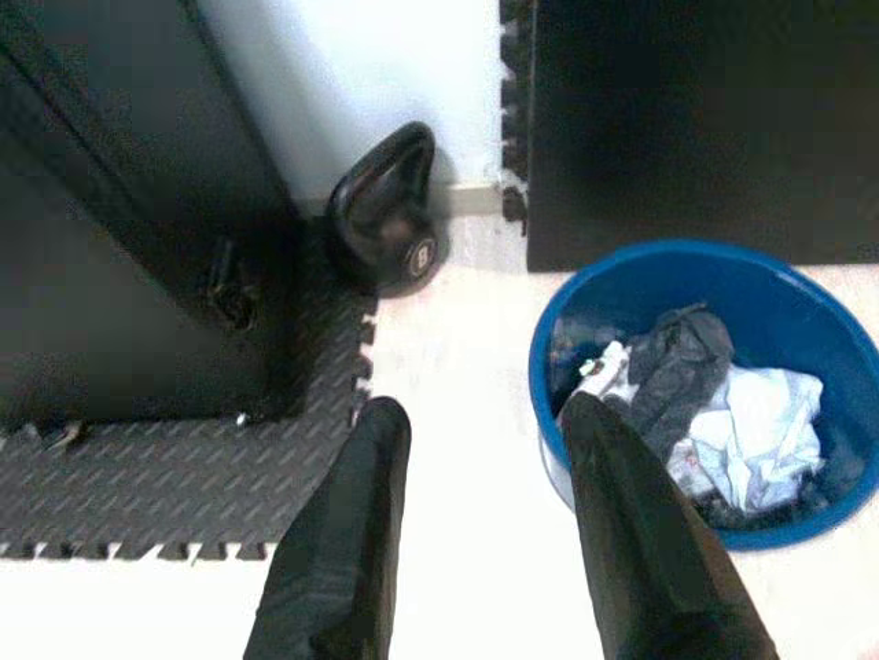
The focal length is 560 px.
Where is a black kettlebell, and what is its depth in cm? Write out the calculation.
Location: (379, 227)
Edge pixels: (379, 143), (383, 291)
Size in the image = √((383 - 379)² + (291 - 143)²) = 148 px
True size ≈ 23.2 cm
Depth = focal length × true size / size in the image = 560 × 23.2 / 148 = 87.8 cm
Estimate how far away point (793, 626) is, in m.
0.62
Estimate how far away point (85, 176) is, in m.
0.44
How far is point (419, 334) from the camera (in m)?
0.86
